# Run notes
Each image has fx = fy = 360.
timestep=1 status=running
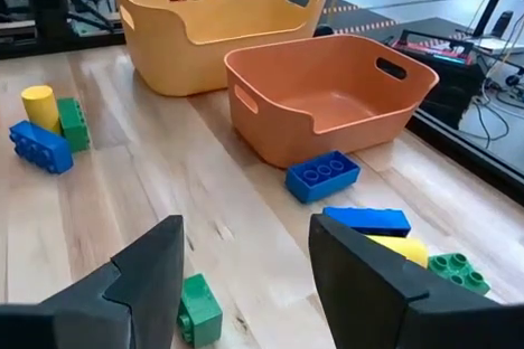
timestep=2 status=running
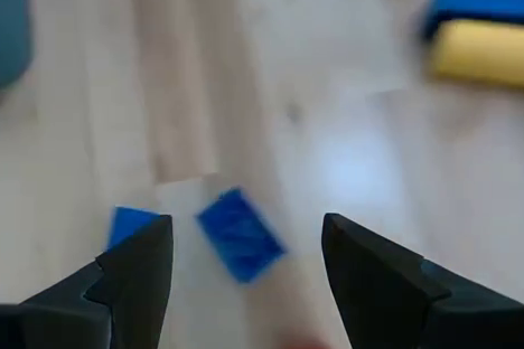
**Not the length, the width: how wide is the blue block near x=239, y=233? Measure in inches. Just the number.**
1.3

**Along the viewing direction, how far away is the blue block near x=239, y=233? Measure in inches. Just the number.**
8.3

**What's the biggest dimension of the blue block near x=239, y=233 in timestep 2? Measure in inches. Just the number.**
1.9

